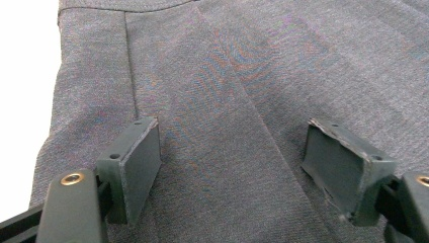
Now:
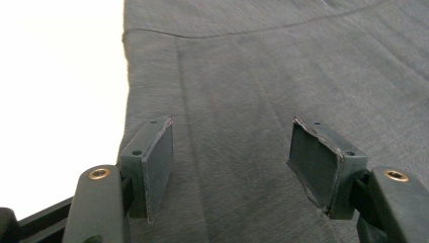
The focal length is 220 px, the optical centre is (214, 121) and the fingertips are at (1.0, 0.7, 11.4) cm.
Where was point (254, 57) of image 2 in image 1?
[222, 24]
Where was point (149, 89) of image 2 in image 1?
[83, 80]
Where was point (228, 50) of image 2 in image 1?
[189, 20]
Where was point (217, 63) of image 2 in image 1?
[176, 38]
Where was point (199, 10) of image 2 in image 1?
out of view
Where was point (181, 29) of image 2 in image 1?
[131, 3]
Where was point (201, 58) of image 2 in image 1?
[157, 34]
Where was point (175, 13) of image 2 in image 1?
out of view
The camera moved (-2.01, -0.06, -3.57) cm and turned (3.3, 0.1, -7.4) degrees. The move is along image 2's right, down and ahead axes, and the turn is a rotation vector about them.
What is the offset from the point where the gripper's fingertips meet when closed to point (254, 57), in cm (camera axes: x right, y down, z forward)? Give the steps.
Match in image 1: (222, 24)
Lens distortion: small
Without the rotation = (222, 24) rotated by (-3.3, -0.1, 7.4) degrees = (233, 41)
Disparity in x = 233 - 254 = -21 px
Pixels from centre = 233 - 214 = 19 px
Depth = (focal length · move right - pixels from centre · move ahead) / disparity = (220 · (-2.01) - 19 · (-3.57)) / (-21) = (-442.2 - (-67.83)) / (-21) = -374.37 / (-21) = 17.8 cm
Right of the camera = (x - centre x) · depth / focal length = (254 - 214) · 17.8 / 220 = 3.2 cm
Down from the camera = (y - centre y) · depth / focal length = (57 - 121) · 17.8 / 220 = -5.2 cm
Offset = (right, down, depth) - fingertips = (3.2, -5.2, 17.8) - (1.0, 0.7, 11.4) = (2.2, -5.9, 6.4) cm
If I closed now, would that point be between the fingertips? no
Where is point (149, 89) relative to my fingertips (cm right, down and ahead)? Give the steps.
Match in image 1: (83, 80)
Lens distortion: small
Without the rotation = (83, 80) rotated by (-3.3, -0.1, 7.4) degrees = (89, 77)
Disparity in x = 89 - 149 = -60 px
Pixels from centre = 89 - 214 = -125 px
Depth = (focal length · move right - pixels from centre · move ahead) / disparity = (220 · (-2.01) - (-125) · (-3.57)) / (-60) = (-442.2 - 446.25) / (-60) = -888.45 / (-60) = 14.8 cm
Right of the camera = (x - centre x) · depth / focal length = (149 - 214) · 14.8 / 220 = -4.4 cm
Down from the camera = (y - centre y) · depth / focal length = (89 - 121) · 14.8 / 220 = -2.2 cm
Offset = (right, down, depth) - fingertips = (-4.4, -2.2, 14.8) - (1.0, 0.7, 11.4) = (-5.4, -2.9, 3.4) cm
If I closed now, would that point be between the fingertips? no
